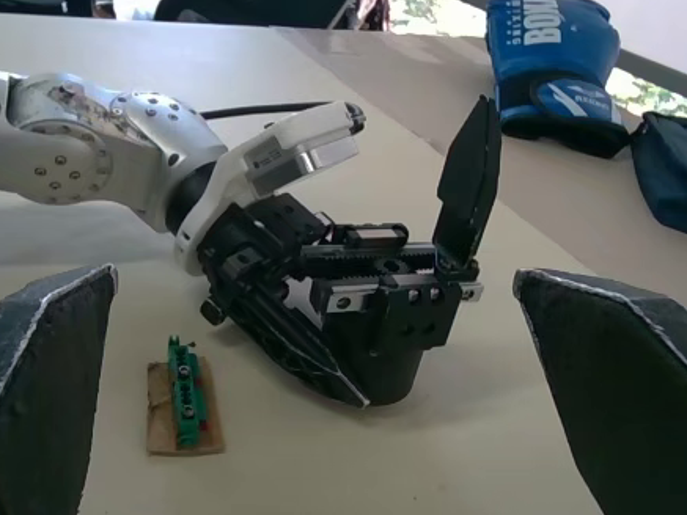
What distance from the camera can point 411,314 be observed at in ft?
0.847

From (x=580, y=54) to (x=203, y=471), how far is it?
0.648 meters

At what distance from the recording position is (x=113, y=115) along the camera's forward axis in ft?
0.969

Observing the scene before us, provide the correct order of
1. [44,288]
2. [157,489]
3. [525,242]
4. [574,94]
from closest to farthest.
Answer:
[44,288], [157,489], [525,242], [574,94]

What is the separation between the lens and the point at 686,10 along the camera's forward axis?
895 mm

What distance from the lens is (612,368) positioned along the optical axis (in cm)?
8.3

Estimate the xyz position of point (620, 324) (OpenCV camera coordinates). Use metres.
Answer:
(0.034, 0.008, 0.081)

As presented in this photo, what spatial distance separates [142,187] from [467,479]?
0.204m

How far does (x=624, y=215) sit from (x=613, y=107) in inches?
7.00

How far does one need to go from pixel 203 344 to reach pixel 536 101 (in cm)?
48.6

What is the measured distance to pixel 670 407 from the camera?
2.87 inches

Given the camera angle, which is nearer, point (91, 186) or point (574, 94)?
point (91, 186)

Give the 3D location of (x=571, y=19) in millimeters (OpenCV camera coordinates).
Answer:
(269, -281, 730)

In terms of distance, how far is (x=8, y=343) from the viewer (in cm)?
6.6

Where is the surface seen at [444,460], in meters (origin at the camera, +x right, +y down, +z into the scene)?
(0.042, 0.086, 0.271)

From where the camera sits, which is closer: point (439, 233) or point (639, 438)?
point (639, 438)

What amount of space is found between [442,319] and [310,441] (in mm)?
75

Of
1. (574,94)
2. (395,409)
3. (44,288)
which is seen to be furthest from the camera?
(574,94)

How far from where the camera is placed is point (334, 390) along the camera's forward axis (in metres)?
0.279

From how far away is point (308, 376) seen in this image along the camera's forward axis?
11.01 inches

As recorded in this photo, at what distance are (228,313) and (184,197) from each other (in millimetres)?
63

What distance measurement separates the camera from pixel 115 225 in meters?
0.351

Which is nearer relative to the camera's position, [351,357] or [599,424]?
[599,424]
